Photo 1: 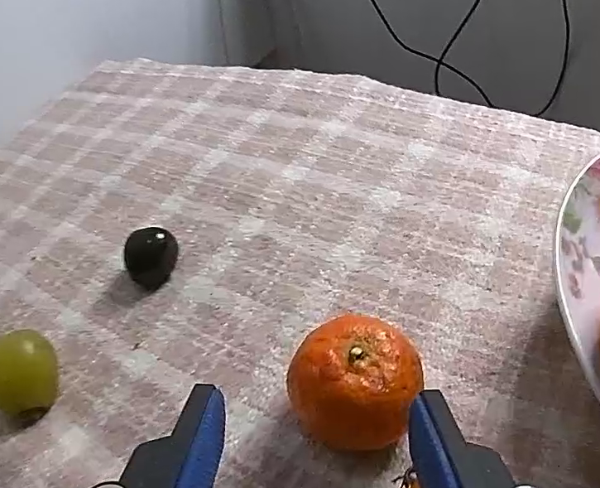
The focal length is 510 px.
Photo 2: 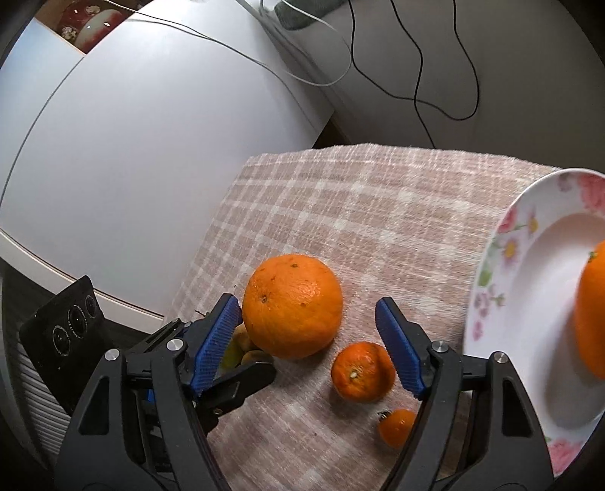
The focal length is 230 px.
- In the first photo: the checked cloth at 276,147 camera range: 261 millimeters
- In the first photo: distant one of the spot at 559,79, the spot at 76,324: the spot at 559,79
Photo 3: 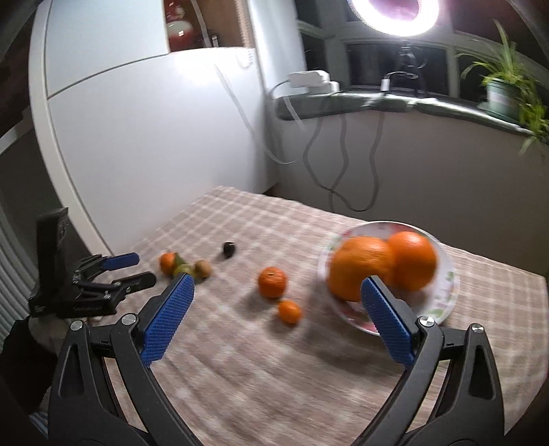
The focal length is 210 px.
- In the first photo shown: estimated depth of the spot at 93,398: 172 millimeters
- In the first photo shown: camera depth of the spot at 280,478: 141 millimeters
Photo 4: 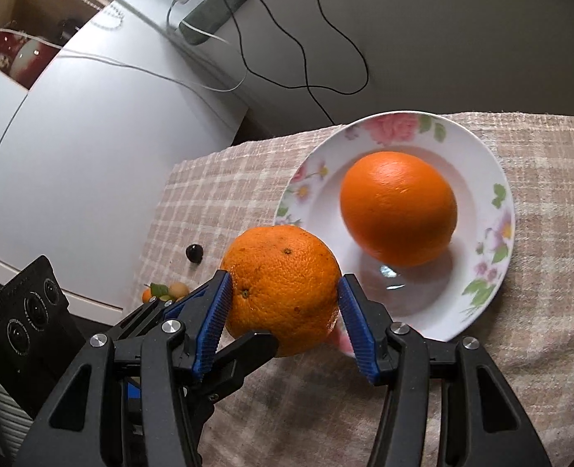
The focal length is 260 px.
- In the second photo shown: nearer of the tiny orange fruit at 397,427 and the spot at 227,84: the tiny orange fruit at 397,427
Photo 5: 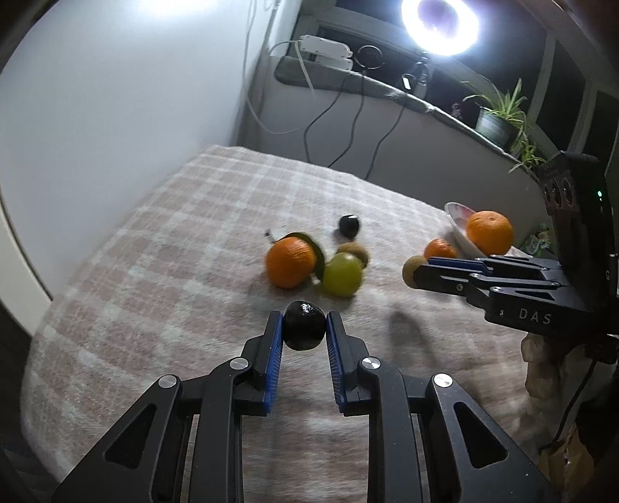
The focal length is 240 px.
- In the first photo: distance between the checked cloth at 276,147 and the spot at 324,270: 91 millimeters
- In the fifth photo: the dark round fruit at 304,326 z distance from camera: 110 millimeters
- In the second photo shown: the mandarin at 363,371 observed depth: 108 millimeters
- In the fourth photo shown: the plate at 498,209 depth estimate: 109 millimeters
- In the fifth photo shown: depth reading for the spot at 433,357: 156 millimeters
